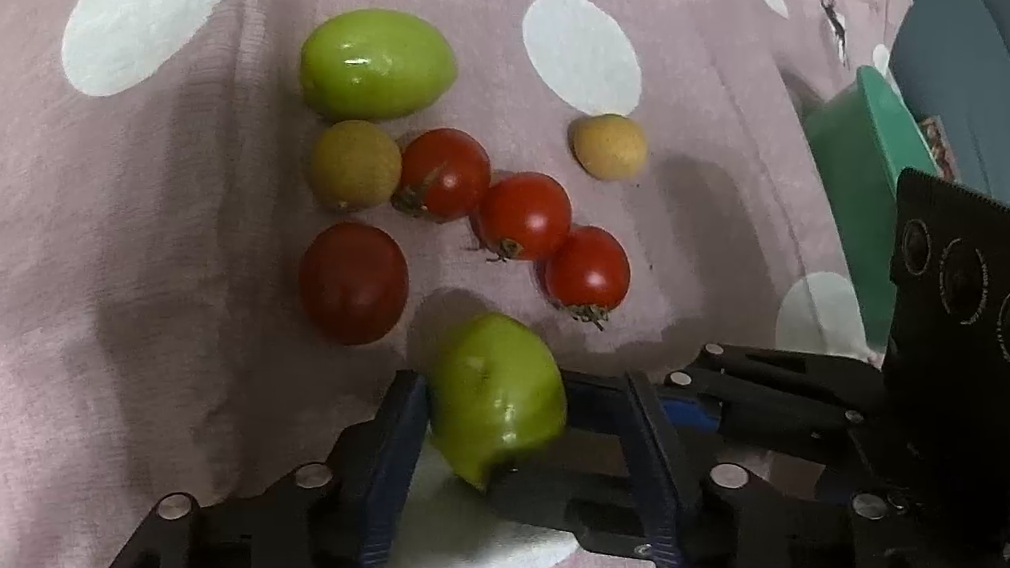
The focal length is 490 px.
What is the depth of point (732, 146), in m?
0.236
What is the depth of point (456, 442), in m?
0.109
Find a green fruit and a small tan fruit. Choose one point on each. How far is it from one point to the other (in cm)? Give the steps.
Green fruit: pixel (375, 63), depth ≈ 12.3 cm
Small tan fruit: pixel (611, 146), depth ≈ 17.8 cm
Offset across the image ≈ 7.3 cm
Depth offset = 17.8 - 12.3 = 5.5 cm
Distance = √(offset across the image² + depth offset²) = √(7.3² + 5.5²) = 9.1 cm
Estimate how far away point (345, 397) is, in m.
0.120
